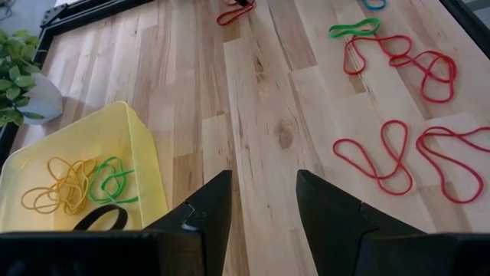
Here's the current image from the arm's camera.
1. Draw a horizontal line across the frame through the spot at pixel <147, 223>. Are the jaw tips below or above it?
above
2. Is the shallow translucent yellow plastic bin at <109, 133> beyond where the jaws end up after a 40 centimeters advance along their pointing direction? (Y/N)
N
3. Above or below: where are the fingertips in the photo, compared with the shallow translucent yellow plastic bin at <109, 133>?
below
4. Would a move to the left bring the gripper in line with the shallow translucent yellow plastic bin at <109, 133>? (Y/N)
Y
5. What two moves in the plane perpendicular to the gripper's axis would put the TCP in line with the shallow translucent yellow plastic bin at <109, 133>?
left by 20.6 centimeters; down by 5.6 centimeters
